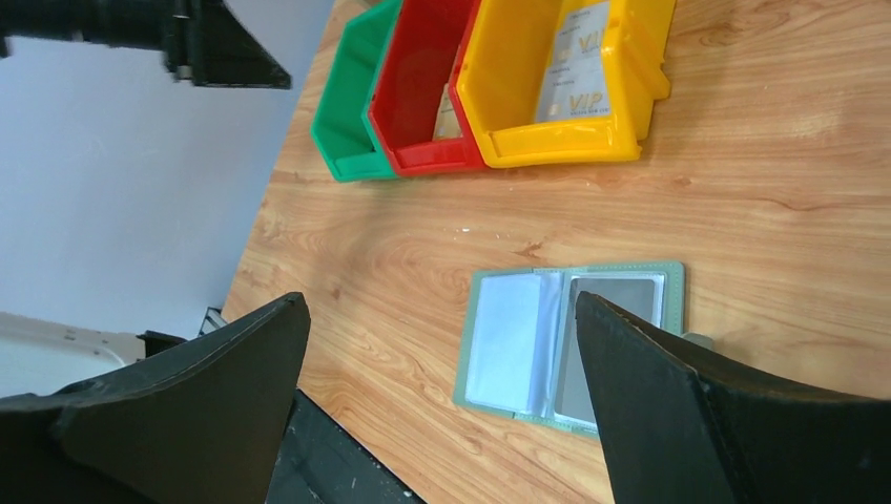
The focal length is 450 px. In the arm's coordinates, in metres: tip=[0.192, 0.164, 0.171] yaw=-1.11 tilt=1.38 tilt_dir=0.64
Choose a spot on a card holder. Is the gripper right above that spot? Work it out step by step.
Card holder: at (521, 382)
Where the gripper would land: (634, 367)
Error right in the picture ≈ -0.071 m
Error up in the picture ≈ -0.002 m
Picture right, in the arm's axes = (cos(yaw), sin(yaw)) = (cos(-1.11), sin(-1.11)) = (0.445, -0.896)
Picture up, in the arm's axes = (-sin(yaw), cos(yaw)) = (0.896, 0.445)
Move = error right * picture right + error up * picture up = -0.071 * (0.445, -0.896) + (-0.002) * (0.896, 0.445) = (-0.033, 0.063) m
New position = tip + move = (0.192, 0.164) + (-0.033, 0.063) = (0.159, 0.227) m
Length of the move = sqrt((-0.033)^2 + 0.063^2) = 0.071 m
Lined up (within 0.02 m)? 0.071 >= 0.02, so no
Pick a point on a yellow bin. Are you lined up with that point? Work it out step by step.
Yellow bin: at (518, 25)
Where the gripper would land: (634, 367)
Error right in the picture ≈ -0.023 m
Error up in the picture ≈ 0.259 m
Picture right, in the arm's axes = (cos(yaw), sin(yaw)) = (cos(-1.11), sin(-1.11)) = (0.445, -0.896)
Picture up, in the arm's axes = (-sin(yaw), cos(yaw)) = (0.896, 0.445)
Move = error right * picture right + error up * picture up = -0.023 * (0.445, -0.896) + 0.259 * (0.896, 0.445) = (0.222, 0.136) m
New position = tip + move = (0.192, 0.164) + (0.222, 0.136) = (0.414, 0.300) m
Length of the move = sqrt(0.222^2 + 0.136^2) = 0.260 m
Lined up (within 0.02 m)? 0.260 >= 0.02, so no
